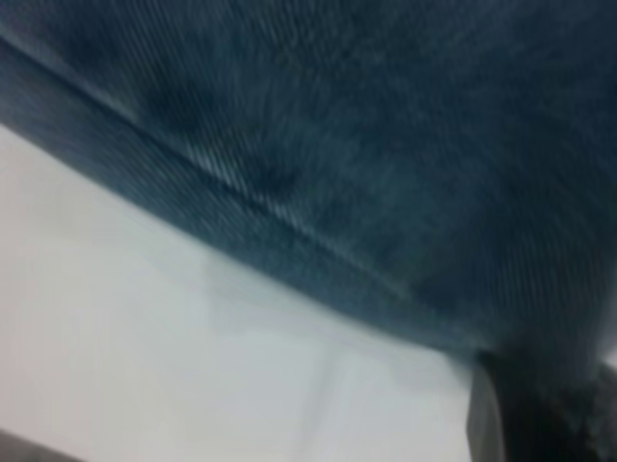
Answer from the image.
The point at (522, 351) vs the point at (277, 409): is the first one nearer the camera? Answer yes or no.
Yes.

Which has more distance from the camera: the point at (309, 447) or the point at (201, 48)? Tell me briefly.
The point at (309, 447), by depth.

How far does the point at (241, 404) lie from the point of view of this shot? Tell me briefly.
Looks like 153 millimeters.

What depth would a depth sensor at the camera report for the point at (123, 343)? Tell me briefly.
About 143 millimeters from the camera.

